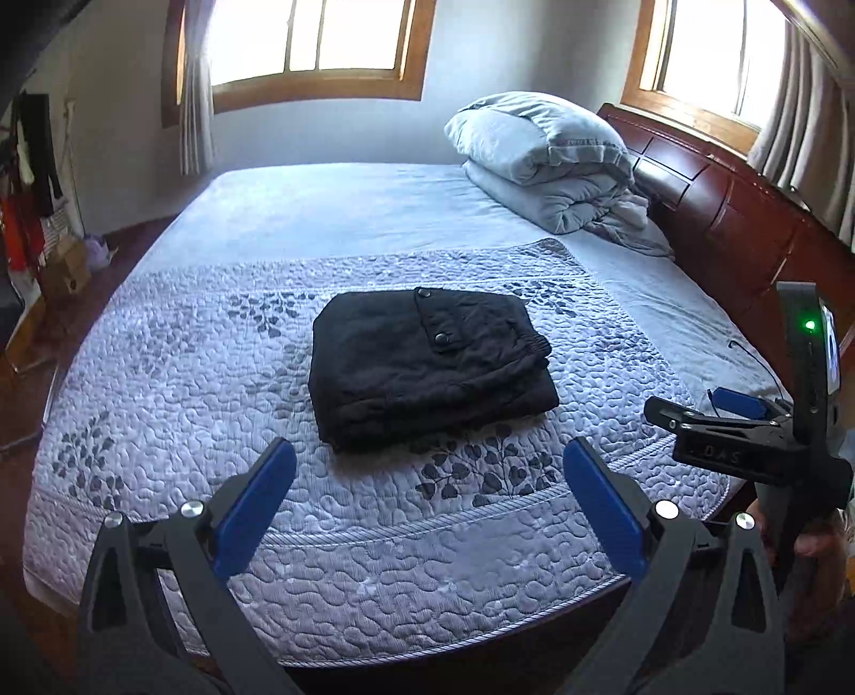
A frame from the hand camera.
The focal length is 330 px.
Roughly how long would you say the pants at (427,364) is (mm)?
That's around 346 mm.
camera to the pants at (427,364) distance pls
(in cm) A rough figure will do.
Looks like 45 cm.
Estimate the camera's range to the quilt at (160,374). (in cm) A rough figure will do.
Its depth is about 47 cm.
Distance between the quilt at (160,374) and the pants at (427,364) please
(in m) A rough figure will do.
I get 0.51 m.
